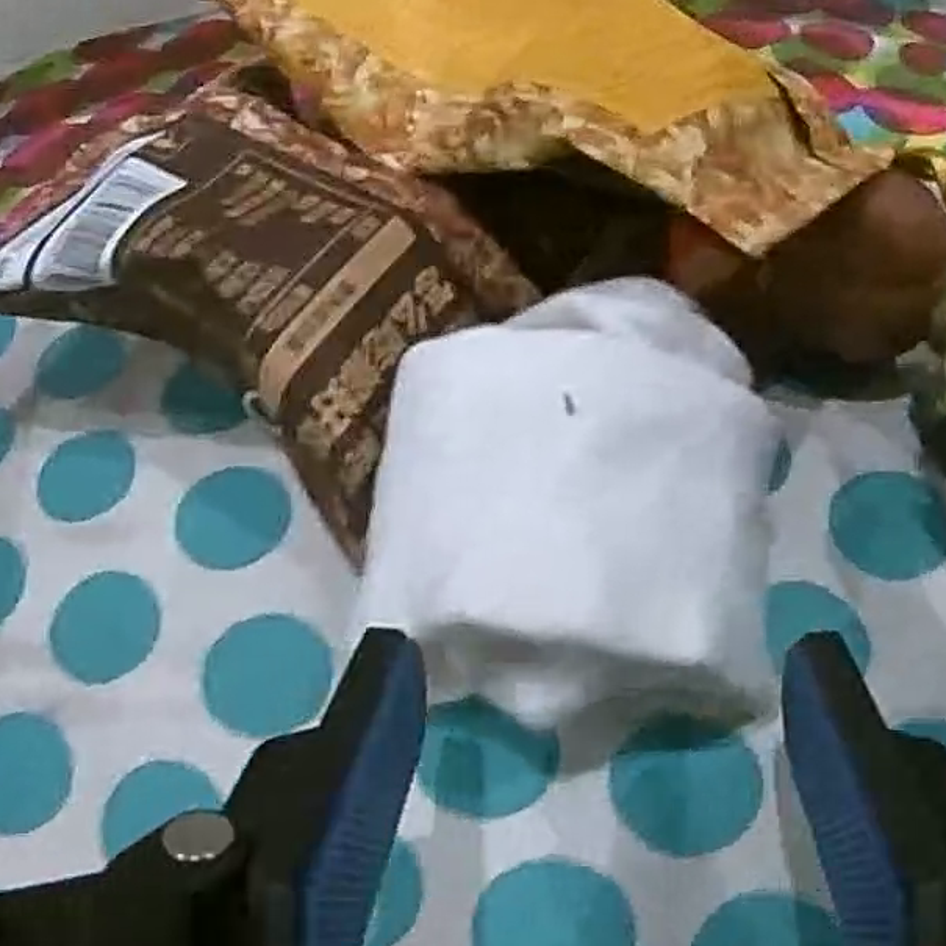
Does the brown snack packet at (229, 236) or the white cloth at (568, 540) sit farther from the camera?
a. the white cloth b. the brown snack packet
b.
